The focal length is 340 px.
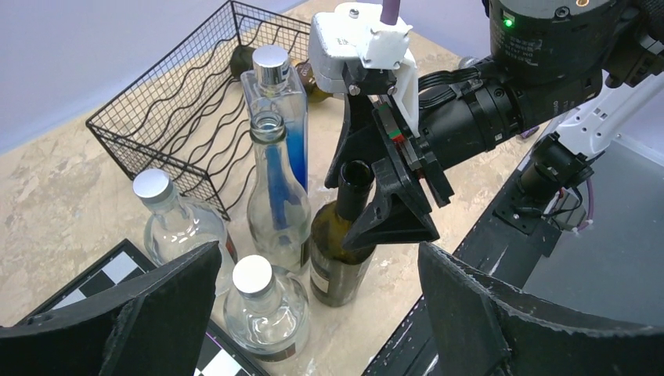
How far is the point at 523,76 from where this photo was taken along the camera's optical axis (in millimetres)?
189

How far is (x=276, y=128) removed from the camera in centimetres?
28.5

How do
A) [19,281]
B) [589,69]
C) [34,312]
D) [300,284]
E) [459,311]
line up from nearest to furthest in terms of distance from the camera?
[459,311], [589,69], [300,284], [34,312], [19,281]

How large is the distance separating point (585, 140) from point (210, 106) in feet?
2.186

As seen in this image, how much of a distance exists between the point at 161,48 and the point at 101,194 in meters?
0.363

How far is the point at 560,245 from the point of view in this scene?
0.570 metres

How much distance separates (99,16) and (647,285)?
3.474 ft

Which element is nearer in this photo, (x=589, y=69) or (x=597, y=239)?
(x=589, y=69)

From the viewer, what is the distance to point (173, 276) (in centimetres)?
10.1

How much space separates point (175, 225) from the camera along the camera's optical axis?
356 millimetres

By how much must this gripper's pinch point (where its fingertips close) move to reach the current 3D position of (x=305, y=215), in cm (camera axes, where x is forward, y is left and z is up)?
(26.1, 3.0, -0.5)

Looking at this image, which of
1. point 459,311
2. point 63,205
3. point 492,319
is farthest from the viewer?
point 63,205

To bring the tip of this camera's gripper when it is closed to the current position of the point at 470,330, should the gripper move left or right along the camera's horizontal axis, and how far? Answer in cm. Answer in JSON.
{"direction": "right", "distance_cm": 4.5}

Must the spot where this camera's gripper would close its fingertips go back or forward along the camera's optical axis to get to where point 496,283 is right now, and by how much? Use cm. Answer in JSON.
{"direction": "back", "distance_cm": 5.3}

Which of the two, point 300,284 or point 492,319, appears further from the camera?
point 300,284

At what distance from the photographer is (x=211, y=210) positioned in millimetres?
416

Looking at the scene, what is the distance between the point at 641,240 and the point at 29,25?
3.616 ft

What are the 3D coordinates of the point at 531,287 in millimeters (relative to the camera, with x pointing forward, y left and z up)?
(526, -306, -153)

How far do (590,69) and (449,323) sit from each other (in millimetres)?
168

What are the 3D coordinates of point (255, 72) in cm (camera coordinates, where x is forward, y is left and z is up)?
(32.2, 7.8, 11.4)

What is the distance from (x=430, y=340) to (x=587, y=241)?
13.47 inches

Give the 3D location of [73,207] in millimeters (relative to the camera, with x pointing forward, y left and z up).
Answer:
(552, 438, -28)

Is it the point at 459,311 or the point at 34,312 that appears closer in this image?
the point at 459,311

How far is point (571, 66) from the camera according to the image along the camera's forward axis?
0.175 metres

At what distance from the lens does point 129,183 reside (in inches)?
23.01

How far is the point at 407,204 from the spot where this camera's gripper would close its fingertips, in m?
0.093

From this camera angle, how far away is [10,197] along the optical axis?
556mm
